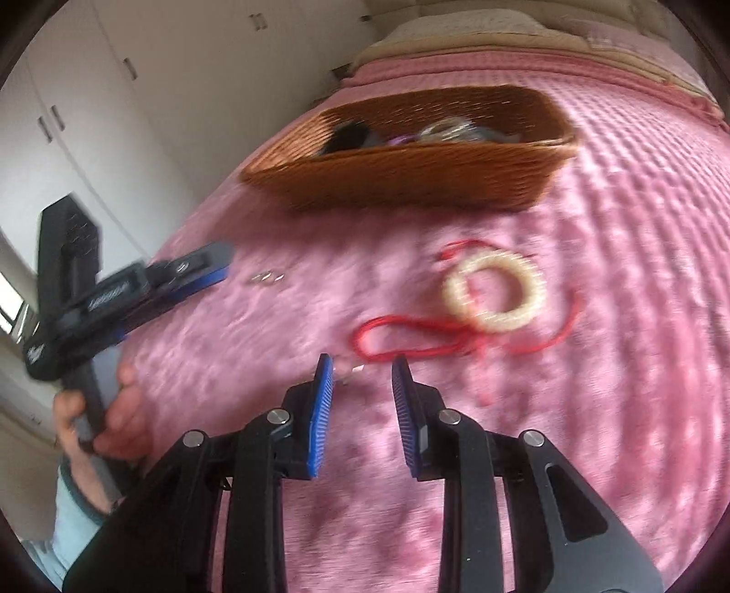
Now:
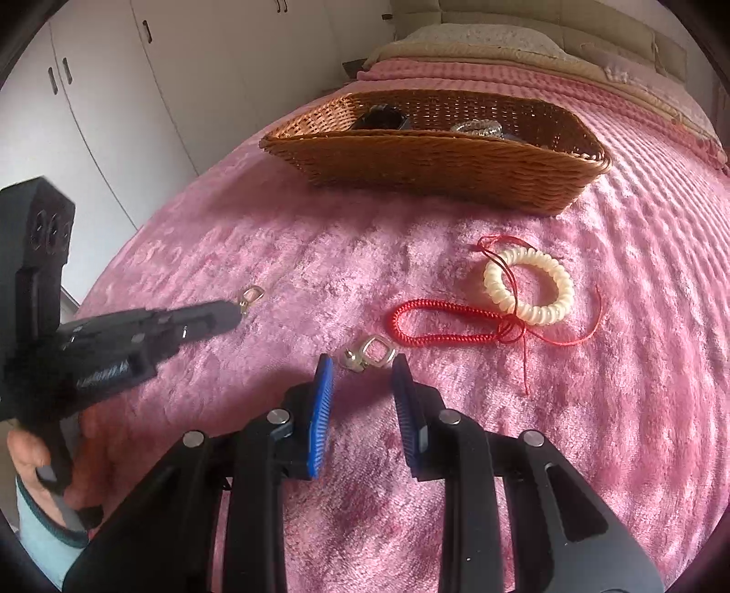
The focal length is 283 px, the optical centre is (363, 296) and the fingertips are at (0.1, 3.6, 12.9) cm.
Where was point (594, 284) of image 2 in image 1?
[570, 279]
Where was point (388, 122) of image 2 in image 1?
[357, 137]
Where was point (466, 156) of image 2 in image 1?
[423, 165]
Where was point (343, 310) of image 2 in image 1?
[318, 332]
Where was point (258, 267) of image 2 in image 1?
[246, 297]
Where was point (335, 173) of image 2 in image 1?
[310, 197]
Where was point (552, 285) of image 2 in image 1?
[518, 288]
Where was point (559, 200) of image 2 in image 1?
[530, 192]
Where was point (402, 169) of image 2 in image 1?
[368, 185]
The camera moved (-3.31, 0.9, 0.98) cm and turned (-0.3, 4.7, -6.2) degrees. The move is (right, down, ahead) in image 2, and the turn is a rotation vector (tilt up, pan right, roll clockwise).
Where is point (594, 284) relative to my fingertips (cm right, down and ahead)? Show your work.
Match in image 1: (570, 279)
Lens distortion: too large to triangulate
Depth by eye: about 13.0 cm
Right of the camera: about 14.1 cm
Down from the camera: about -0.7 cm
Offset = (right, down, depth) - fingertips = (14.1, -0.7, 13.0) - (0.1, 3.6, 12.9) = (14.0, -4.3, 0.1) cm
Between the fingers? no
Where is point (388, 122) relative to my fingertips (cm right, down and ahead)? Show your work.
Match in image 1: (357, 137)
Lens distortion: too large to triangulate
Depth by eye: about 22.3 cm
Right of the camera: about 2.3 cm
Down from the camera: about -16.1 cm
Offset = (right, down, depth) - fingertips = (2.3, -16.1, 22.3) - (0.1, 3.6, 12.9) = (2.2, -19.7, 9.4) cm
Between the fingers? no
